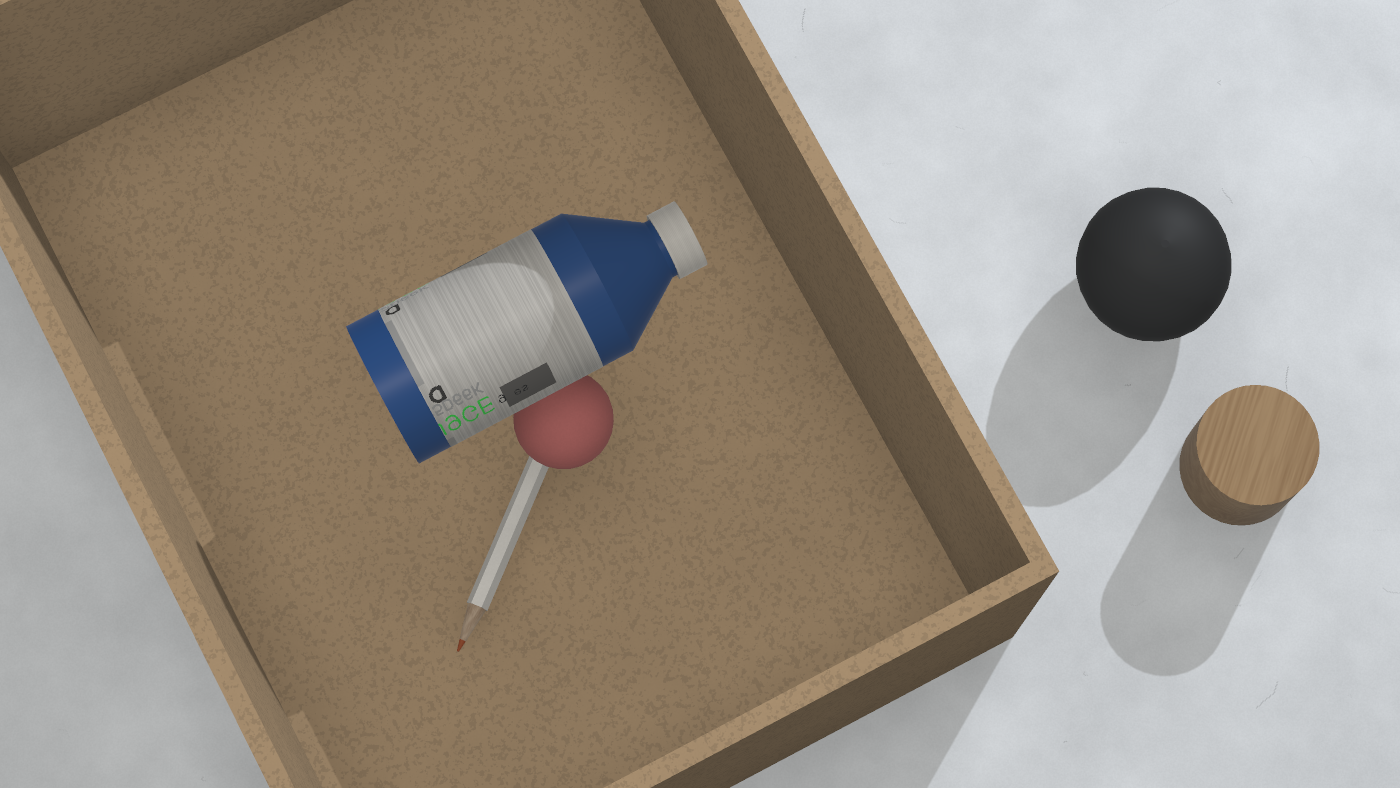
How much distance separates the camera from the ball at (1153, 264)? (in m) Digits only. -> 1.31
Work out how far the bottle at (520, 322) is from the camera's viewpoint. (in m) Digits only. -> 1.26
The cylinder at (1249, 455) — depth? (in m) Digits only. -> 1.31
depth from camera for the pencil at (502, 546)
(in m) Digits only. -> 1.33
